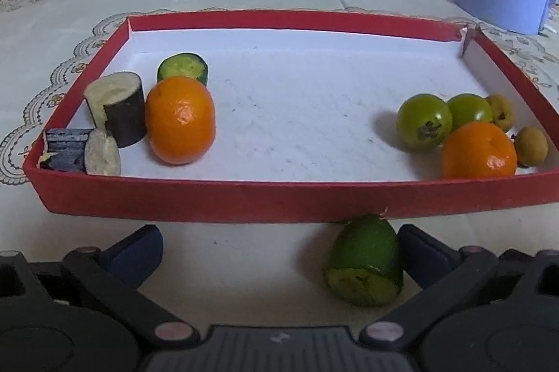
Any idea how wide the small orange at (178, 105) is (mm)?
roughly 35 mm
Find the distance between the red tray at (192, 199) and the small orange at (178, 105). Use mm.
roughly 48 mm
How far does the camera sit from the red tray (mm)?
roughly 149 mm
